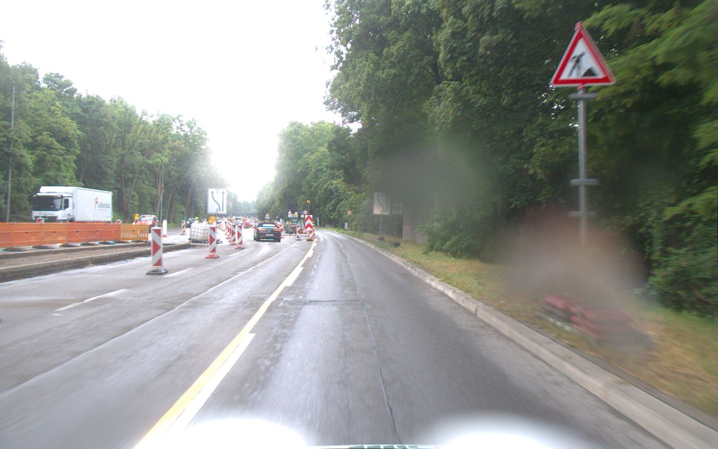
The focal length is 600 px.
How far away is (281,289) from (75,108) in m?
57.7

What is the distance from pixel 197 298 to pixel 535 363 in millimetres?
7279

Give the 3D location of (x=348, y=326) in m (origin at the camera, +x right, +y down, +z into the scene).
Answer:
(-0.24, 1.49, 8.92)

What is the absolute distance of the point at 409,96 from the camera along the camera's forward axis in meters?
36.5

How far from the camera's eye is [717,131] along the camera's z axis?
263 inches

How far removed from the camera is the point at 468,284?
1282 cm

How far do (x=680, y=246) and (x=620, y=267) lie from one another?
4.46m

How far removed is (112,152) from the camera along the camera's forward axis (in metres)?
69.6

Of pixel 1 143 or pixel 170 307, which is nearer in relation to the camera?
pixel 170 307

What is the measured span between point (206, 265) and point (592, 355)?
15.7m

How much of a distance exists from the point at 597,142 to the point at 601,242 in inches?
193

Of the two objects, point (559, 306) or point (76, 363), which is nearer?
point (76, 363)

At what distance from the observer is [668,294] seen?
38.8 feet

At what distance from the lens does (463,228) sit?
24.6 m

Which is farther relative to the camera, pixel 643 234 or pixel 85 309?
pixel 643 234

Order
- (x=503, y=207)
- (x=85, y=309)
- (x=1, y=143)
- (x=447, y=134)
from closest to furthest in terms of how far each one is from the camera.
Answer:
(x=85, y=309), (x=447, y=134), (x=503, y=207), (x=1, y=143)

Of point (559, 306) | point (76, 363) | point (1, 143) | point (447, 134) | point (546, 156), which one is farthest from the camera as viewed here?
point (1, 143)

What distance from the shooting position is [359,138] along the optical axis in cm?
5751

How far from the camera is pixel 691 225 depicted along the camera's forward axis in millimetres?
13010

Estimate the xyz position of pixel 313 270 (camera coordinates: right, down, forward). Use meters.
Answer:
(-1.56, 1.45, 18.41)

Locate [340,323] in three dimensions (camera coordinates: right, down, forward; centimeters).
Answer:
(-37, 148, 916)

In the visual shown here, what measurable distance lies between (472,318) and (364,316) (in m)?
1.74

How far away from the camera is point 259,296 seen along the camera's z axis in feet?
40.1
